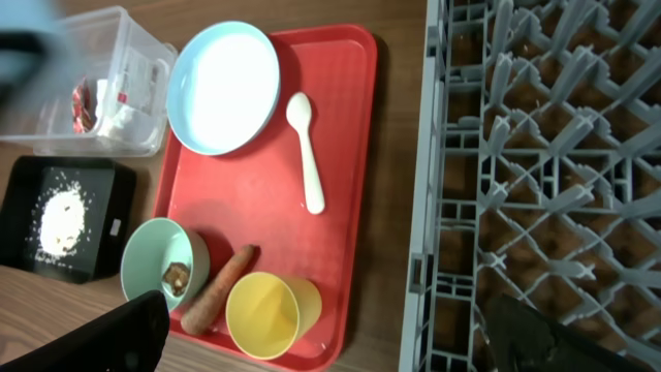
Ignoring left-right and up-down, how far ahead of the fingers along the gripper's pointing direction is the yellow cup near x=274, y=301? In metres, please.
Approximately 0.208 m.
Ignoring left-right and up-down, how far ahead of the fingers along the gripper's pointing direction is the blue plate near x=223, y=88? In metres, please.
Approximately 0.413 m.
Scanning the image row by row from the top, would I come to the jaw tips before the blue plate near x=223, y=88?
No.
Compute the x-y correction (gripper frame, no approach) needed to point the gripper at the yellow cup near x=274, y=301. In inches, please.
Left 2.3 in, down 7.7 in.
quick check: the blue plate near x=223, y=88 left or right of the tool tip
Left.
